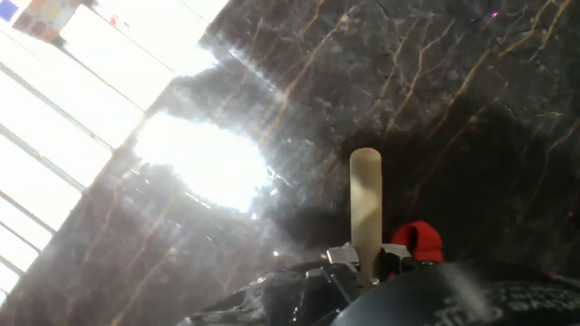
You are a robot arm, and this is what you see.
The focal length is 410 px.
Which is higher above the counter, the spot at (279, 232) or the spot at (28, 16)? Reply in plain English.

Of the spot at (279, 232) and the spot at (28, 16), the spot at (28, 16) is higher.

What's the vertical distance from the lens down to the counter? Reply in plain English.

The camera is 369 millimetres above the counter.

